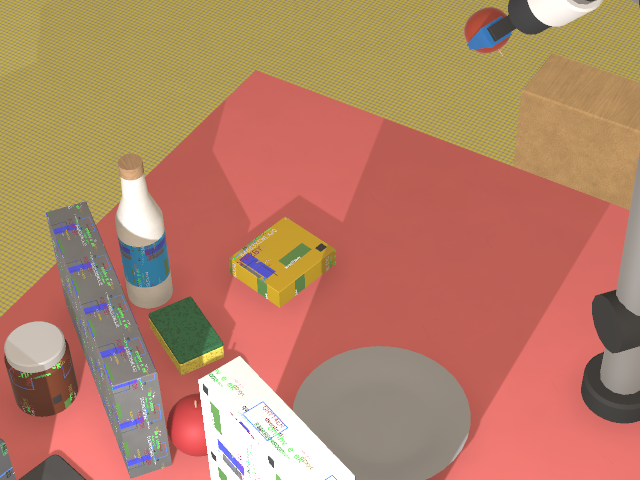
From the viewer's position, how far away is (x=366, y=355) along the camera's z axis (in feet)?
5.582

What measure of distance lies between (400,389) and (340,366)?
3.15 inches

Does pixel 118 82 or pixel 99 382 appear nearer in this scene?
pixel 99 382

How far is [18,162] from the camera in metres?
3.421

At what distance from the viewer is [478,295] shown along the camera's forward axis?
5.876 ft

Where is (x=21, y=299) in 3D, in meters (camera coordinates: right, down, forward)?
(-0.396, 0.079, 1.801)

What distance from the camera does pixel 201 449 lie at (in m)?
1.580

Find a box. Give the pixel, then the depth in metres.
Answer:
[110,340], 1.519 metres

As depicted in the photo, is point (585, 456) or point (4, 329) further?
point (4, 329)

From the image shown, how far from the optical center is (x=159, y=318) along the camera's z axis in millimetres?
1734

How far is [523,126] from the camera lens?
10.309ft

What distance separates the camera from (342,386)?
5.505 ft

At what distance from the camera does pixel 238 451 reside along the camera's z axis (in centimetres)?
133.9

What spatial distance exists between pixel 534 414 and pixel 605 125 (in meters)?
1.483

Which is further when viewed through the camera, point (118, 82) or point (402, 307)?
point (118, 82)

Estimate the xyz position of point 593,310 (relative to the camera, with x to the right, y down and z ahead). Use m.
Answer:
(0.319, 0.082, 1.582)

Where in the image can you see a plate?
(386, 412)

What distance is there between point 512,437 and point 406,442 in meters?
0.128

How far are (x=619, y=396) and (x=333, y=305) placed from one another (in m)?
0.389
